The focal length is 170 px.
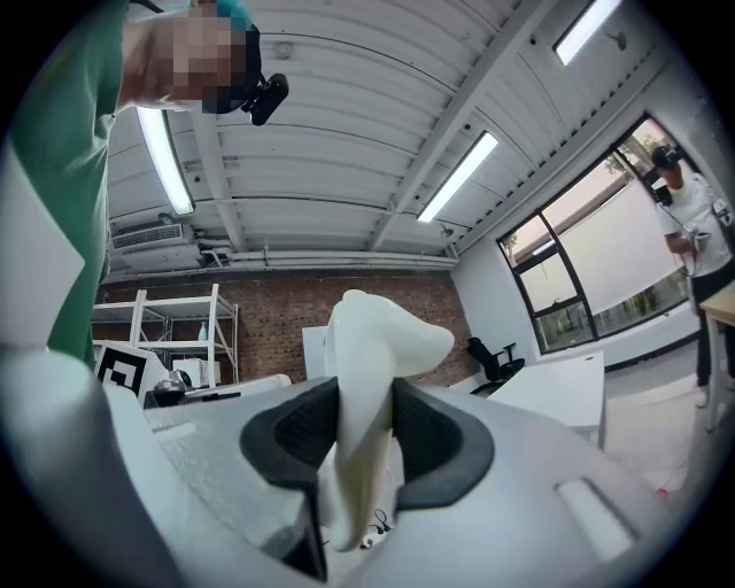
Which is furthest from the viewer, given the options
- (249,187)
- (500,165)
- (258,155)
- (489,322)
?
(489,322)

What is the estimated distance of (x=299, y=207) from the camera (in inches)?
72.37

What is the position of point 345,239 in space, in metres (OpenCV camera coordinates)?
(-0.385, -0.863, 2.565)

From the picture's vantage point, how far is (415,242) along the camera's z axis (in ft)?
9.901

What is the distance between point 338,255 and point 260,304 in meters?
1.225

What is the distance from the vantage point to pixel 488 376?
2.278m

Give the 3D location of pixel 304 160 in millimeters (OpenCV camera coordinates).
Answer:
(-609, -1265, 1319)

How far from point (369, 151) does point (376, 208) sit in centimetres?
70.1

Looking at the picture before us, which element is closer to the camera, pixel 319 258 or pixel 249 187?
pixel 249 187

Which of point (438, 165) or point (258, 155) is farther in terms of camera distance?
point (438, 165)

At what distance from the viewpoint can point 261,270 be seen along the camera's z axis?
2.221m

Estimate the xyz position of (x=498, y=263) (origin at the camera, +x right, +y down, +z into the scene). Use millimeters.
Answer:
(2246, -565, 2603)

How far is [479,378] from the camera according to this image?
2.784 m

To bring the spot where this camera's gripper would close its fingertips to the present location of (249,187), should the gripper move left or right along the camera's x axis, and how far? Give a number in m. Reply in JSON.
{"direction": "left", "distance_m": 1.224}

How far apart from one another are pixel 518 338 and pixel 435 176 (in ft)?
9.043

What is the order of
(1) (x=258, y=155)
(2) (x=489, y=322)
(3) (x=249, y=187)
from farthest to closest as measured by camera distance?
(2) (x=489, y=322) → (3) (x=249, y=187) → (1) (x=258, y=155)

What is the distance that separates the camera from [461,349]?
2.868 m

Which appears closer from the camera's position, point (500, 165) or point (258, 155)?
point (258, 155)

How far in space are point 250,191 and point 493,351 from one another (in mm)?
4271

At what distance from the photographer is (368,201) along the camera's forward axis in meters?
1.974

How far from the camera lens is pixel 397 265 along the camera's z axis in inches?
114.88

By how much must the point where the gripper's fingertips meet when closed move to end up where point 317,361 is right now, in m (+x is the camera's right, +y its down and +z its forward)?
(-0.472, 0.540, 1.378)

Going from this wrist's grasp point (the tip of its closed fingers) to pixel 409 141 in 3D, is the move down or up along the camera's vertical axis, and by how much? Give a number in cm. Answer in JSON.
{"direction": "up", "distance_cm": 152.6}

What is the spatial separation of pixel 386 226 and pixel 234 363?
8.152ft

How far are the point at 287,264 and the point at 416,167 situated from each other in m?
1.902

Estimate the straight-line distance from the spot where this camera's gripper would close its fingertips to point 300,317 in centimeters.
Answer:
227.7

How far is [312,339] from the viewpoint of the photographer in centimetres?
154.3
